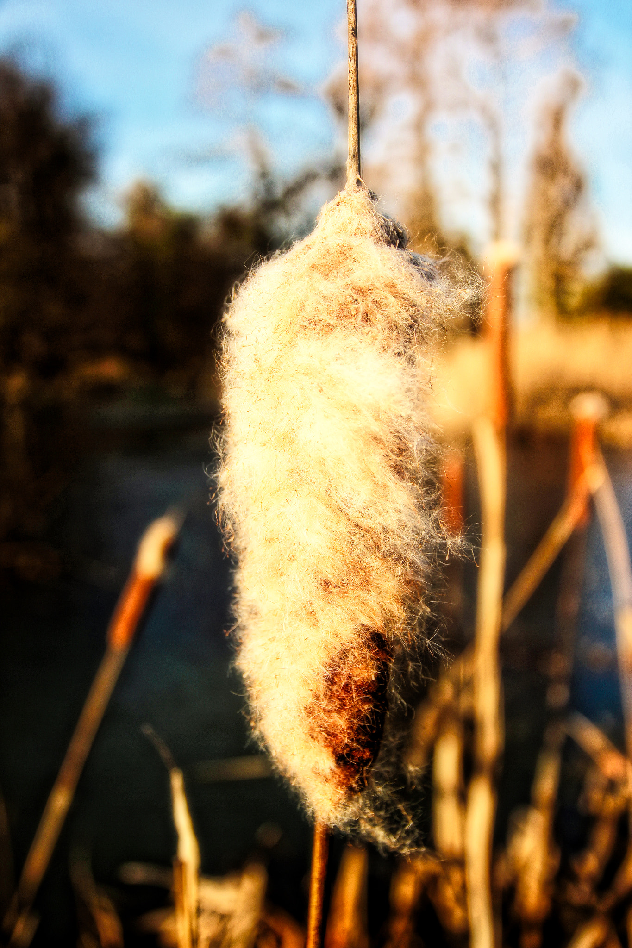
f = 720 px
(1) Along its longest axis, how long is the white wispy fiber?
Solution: ~5.4 inches
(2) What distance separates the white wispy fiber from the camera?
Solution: ~6.1 inches
